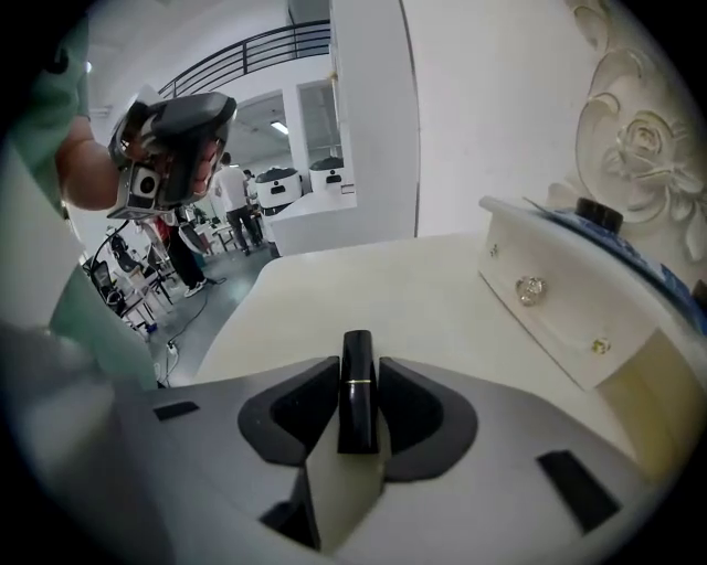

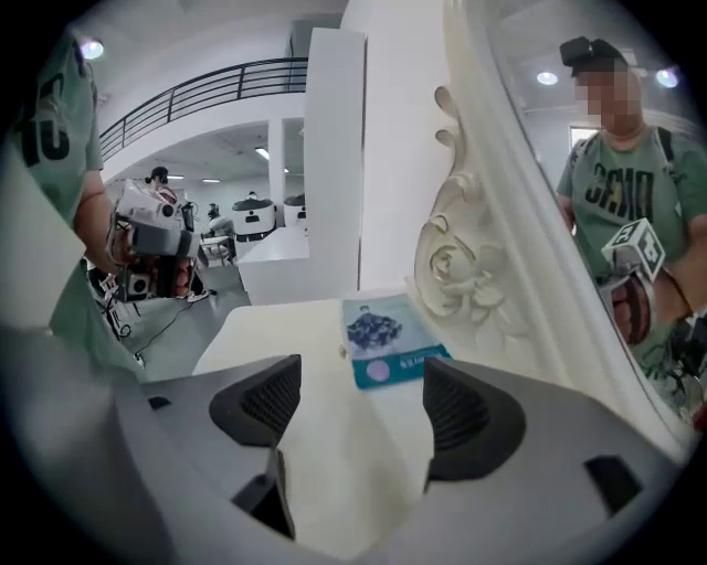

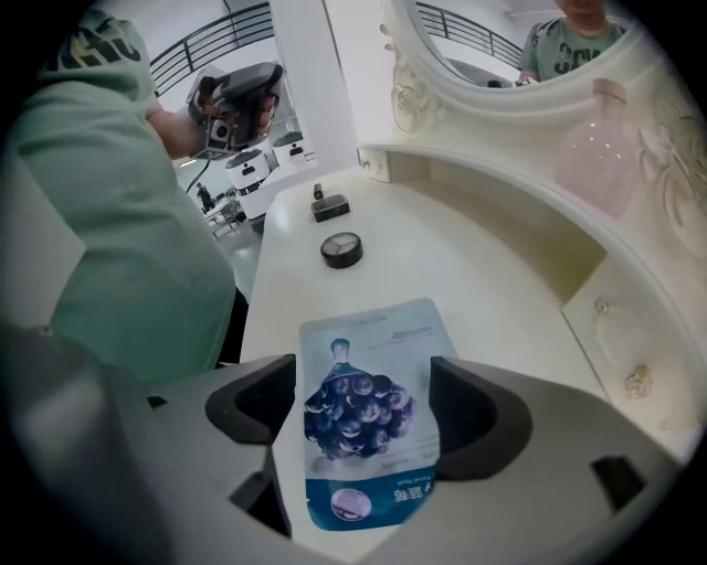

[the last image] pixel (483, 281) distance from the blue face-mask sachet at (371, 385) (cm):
15
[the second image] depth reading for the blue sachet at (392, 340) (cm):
20
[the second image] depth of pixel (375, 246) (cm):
60
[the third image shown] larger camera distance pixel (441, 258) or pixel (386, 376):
pixel (441, 258)
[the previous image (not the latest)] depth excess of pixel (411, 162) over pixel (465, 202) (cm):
15
